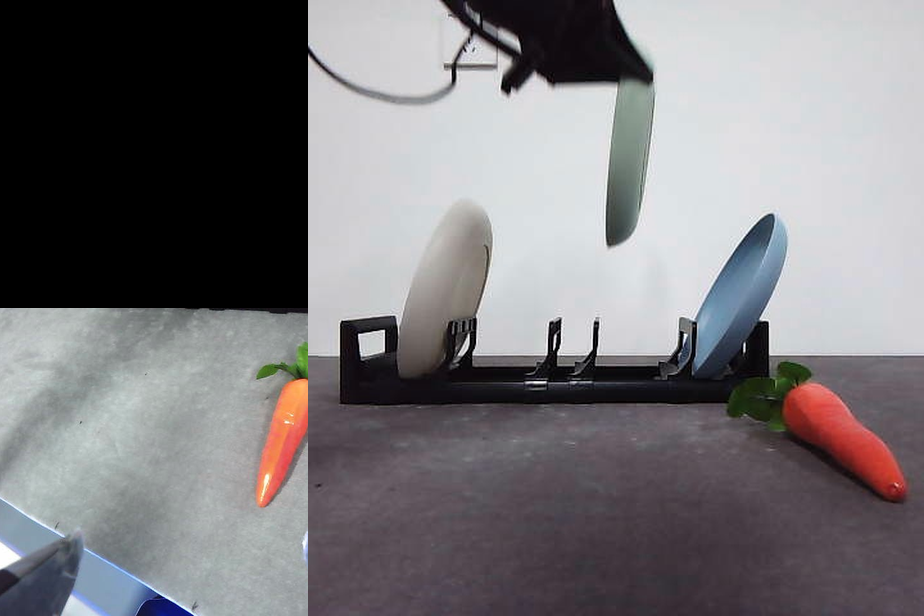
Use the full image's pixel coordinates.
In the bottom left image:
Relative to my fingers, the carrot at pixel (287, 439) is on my right.
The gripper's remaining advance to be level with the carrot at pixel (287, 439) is 0.204 metres.
